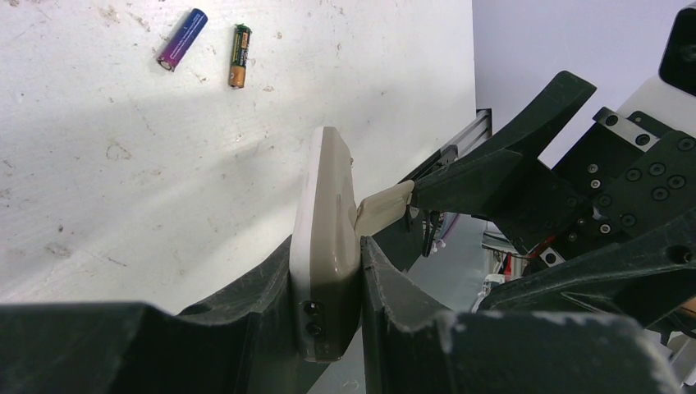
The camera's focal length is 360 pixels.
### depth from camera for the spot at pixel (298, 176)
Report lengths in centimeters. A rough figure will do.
32 cm.

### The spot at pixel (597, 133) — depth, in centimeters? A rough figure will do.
21 cm.

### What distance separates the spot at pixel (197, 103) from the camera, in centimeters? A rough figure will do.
23 cm.

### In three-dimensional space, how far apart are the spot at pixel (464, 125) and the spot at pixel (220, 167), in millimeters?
509 mm.

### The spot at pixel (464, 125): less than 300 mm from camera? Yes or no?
No.

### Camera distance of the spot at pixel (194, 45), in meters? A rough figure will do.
0.23 m.

